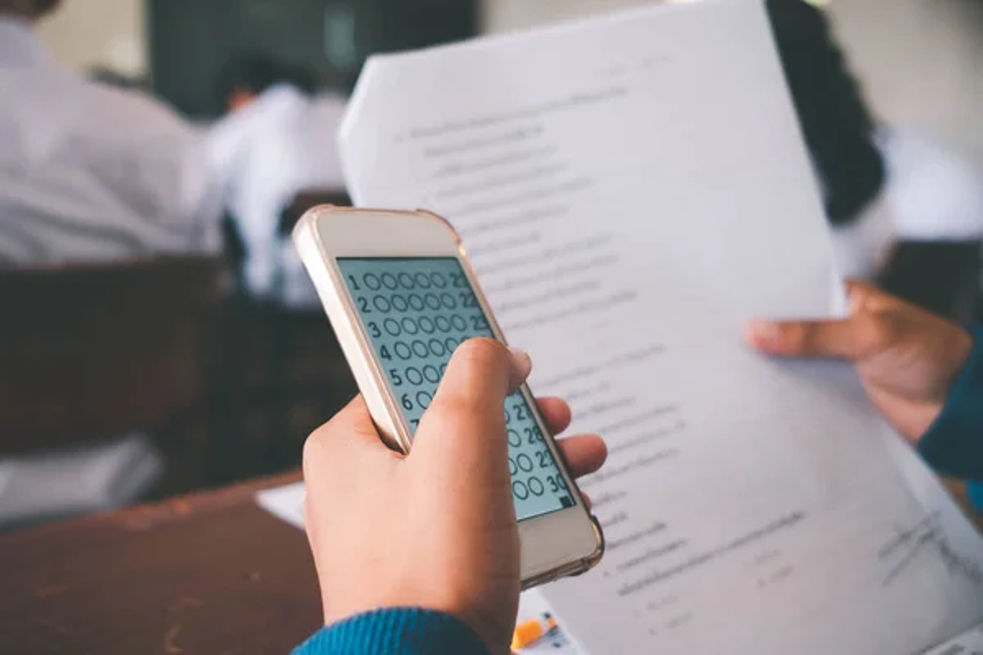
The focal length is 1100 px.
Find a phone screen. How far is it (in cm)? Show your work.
Position in the image: (426, 346)
Edges: (371, 257), (557, 510)
Apparent size = sqrt((557 - 371)^2 + (510 - 257)^2) = 314 px
Actual size: about 9.0 cm
Distance from the camera = focal length * actual size / apparent size = 1100 * 9.0 / 314 = 31.5 cm
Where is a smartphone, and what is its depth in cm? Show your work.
Position in the image: (415, 344)
Edges: (326, 207), (585, 570)
Apparent size = sqrt((585 - 326)^2 + (570 - 207)^2) = 446 px
Actual size: about 12.6 cm
Distance from the camera = focal length * actual size / apparent size = 1100 * 12.6 / 446 = 31.1 cm
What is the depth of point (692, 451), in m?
0.35
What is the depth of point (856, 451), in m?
0.37
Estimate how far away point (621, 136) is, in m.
0.38
